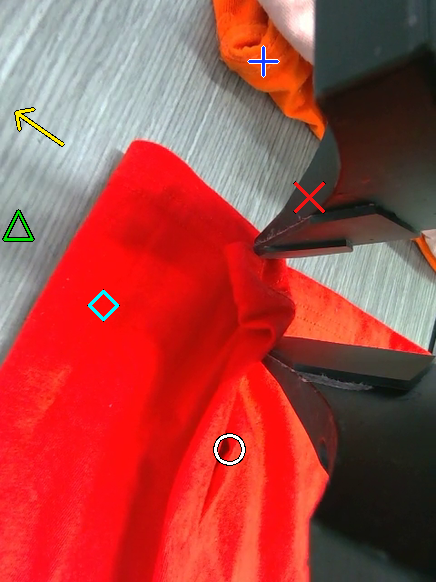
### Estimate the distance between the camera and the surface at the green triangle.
11.3 centimetres

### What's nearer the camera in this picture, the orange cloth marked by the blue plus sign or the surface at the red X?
The surface at the red X

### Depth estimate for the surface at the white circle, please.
15.4 centimetres

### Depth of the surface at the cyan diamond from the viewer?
12.7 centimetres

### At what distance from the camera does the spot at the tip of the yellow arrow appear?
11.2 centimetres

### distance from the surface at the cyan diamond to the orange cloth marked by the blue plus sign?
11.3 centimetres

